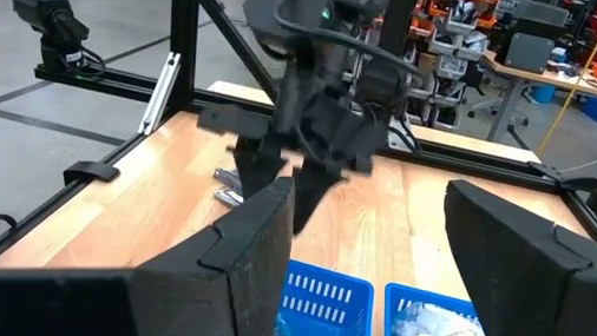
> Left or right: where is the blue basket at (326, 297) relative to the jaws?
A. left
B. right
A
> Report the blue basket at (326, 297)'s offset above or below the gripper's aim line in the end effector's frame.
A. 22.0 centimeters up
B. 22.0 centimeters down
B
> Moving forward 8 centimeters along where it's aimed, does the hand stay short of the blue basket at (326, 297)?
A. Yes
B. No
A
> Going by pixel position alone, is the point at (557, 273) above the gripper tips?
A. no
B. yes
A
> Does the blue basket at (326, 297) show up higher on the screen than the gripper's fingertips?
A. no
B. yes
A
